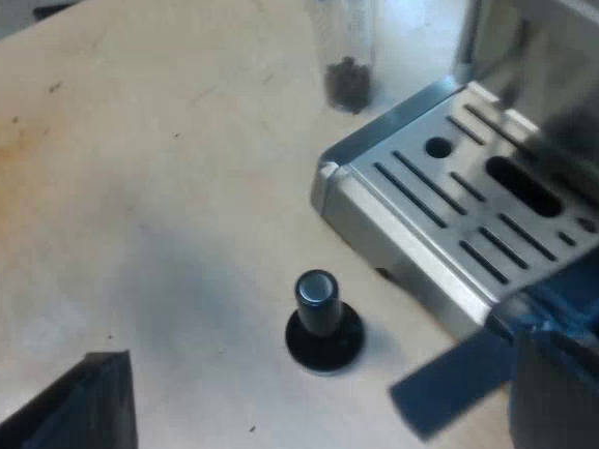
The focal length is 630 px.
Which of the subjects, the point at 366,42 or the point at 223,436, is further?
the point at 366,42

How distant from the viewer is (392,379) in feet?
1.259

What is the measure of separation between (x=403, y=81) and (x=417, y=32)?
0.063 metres

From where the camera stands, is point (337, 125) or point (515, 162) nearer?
point (515, 162)

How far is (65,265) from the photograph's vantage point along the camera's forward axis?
46.1 cm

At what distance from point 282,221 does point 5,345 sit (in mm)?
204

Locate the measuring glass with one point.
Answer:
(346, 46)

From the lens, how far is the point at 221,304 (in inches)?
16.82

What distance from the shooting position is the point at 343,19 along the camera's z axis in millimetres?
442

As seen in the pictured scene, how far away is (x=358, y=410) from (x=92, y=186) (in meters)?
0.273

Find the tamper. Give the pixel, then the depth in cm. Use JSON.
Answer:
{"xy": [321, 323], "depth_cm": 36.1}

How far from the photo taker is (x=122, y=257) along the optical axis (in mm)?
460

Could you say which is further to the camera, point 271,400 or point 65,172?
point 65,172

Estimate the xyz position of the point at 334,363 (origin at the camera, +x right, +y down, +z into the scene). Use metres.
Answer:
(0.021, 0.085, 0.384)

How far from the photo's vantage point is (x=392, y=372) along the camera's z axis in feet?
1.266

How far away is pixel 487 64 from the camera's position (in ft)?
1.355

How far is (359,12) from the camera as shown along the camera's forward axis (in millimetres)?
441

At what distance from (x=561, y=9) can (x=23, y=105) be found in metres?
0.489

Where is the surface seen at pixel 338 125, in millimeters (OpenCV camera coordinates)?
(31, -80, 512)
